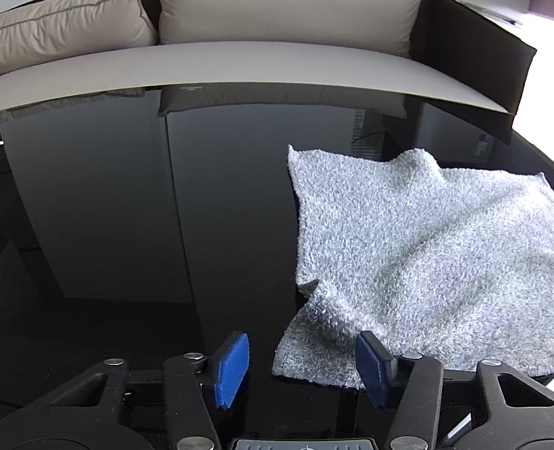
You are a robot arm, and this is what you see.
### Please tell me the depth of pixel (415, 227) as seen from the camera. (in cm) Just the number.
26

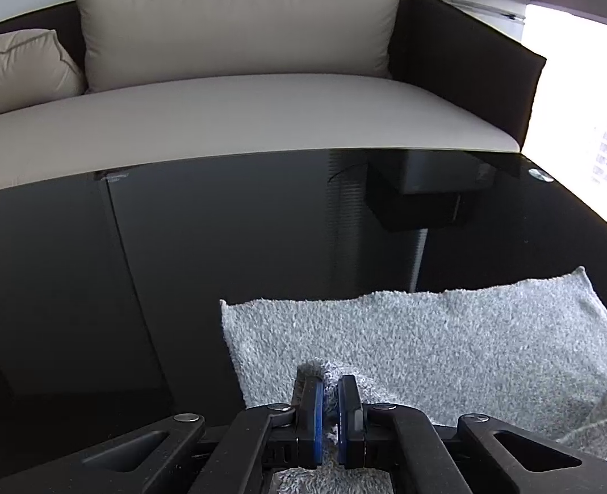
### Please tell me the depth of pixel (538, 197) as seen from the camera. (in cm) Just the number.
48

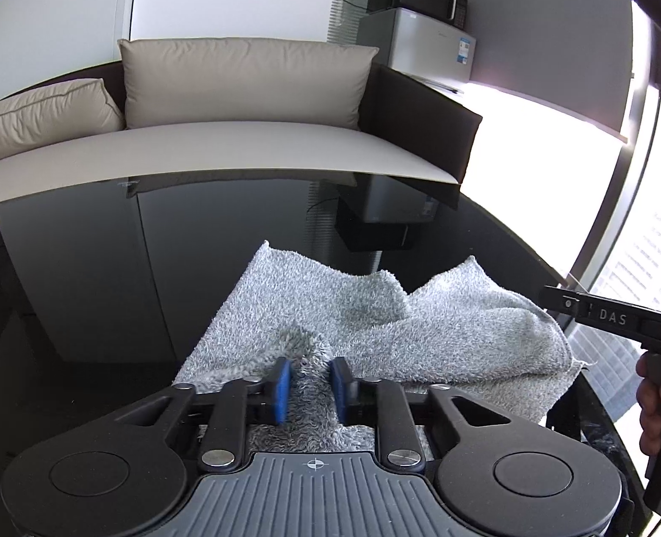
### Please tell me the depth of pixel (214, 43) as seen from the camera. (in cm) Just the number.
87

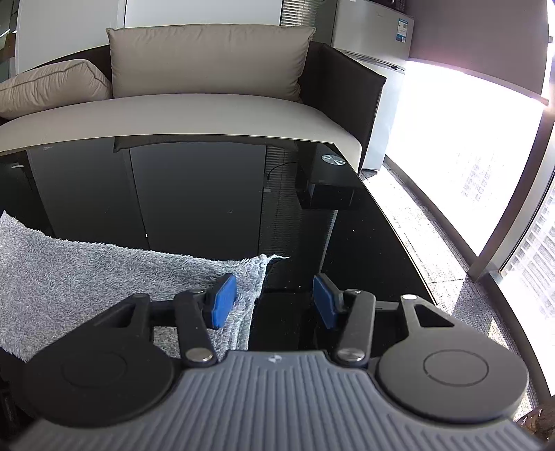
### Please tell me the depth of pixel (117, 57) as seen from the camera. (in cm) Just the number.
85

